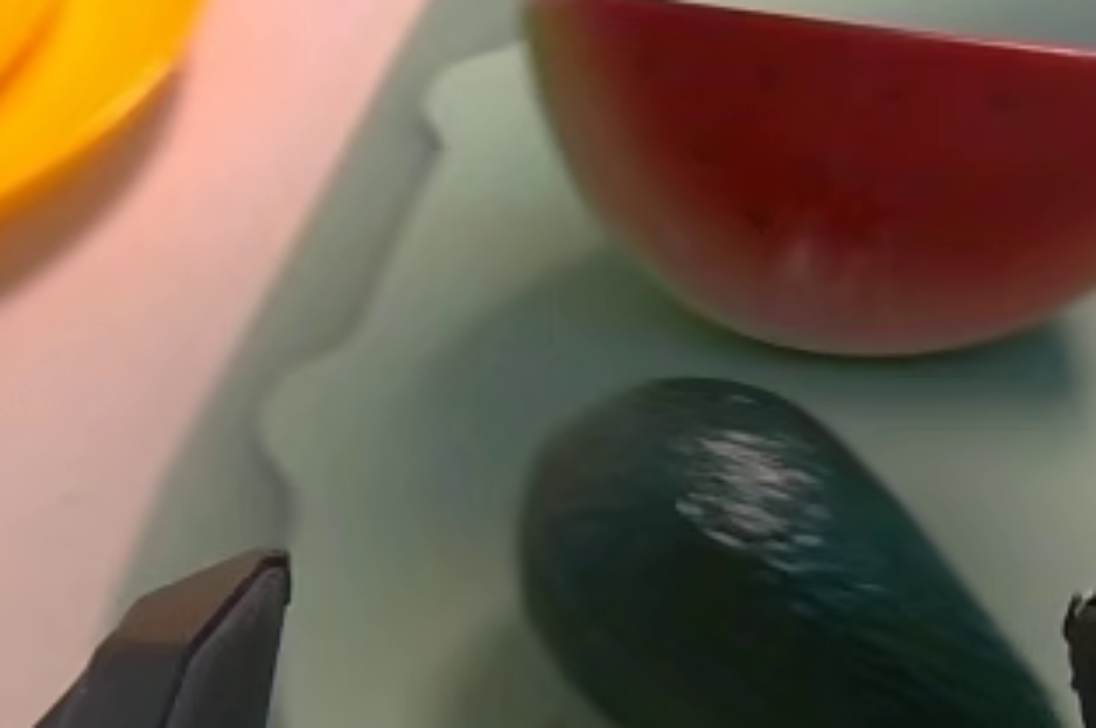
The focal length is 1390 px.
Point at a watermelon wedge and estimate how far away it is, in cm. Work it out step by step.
Position in the image: (849, 190)
Endpoints: (867, 353), (905, 33)
Apparent size = sqrt((905 - 867)^2 + (353 - 33)^2) = 322 px
Real size: about 5.7 cm
Distance from the camera = focal length * real size / apparent size = 1390 * 5.7 / 322 = 24.6 cm
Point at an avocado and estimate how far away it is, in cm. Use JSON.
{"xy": [730, 586], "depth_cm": 17.0}
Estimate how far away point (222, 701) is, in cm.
10.4
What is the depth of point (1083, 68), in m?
0.213
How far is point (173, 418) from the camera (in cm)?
25.7
